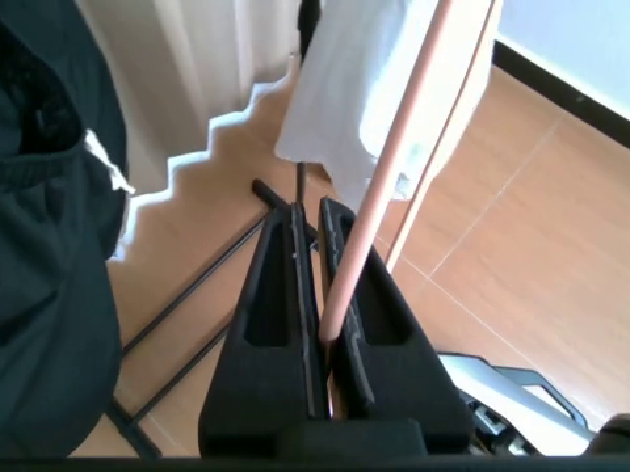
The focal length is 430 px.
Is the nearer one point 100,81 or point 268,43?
point 100,81

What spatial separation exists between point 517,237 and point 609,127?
495 mm

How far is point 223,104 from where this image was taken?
53.29 inches

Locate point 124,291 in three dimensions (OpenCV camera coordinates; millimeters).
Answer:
(-559, 162, 1212)

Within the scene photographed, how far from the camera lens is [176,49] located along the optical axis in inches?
38.91

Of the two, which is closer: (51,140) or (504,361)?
(51,140)

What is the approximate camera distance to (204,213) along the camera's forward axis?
131.6 cm

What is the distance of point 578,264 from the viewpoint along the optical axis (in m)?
1.314

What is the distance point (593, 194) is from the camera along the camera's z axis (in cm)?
140.4

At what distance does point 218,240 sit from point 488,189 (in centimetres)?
86.1

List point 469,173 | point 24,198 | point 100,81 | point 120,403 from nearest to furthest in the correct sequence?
point 24,198, point 100,81, point 120,403, point 469,173

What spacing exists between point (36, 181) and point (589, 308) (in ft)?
4.541

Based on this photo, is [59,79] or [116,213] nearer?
[59,79]

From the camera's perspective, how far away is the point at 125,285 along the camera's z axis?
1.220 m

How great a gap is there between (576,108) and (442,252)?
2.247ft

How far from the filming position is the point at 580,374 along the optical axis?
1.192 meters

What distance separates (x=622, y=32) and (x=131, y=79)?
51.64 inches

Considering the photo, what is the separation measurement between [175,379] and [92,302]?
0.737 metres

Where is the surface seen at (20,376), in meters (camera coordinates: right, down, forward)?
(-0.258, 0.124, 0.353)

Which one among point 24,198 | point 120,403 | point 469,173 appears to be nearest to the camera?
point 24,198

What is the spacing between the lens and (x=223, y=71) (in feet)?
4.027

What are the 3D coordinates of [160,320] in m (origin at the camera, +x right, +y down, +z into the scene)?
(-0.438, 0.239, 1.186)

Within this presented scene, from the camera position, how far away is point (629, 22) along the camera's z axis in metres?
1.218
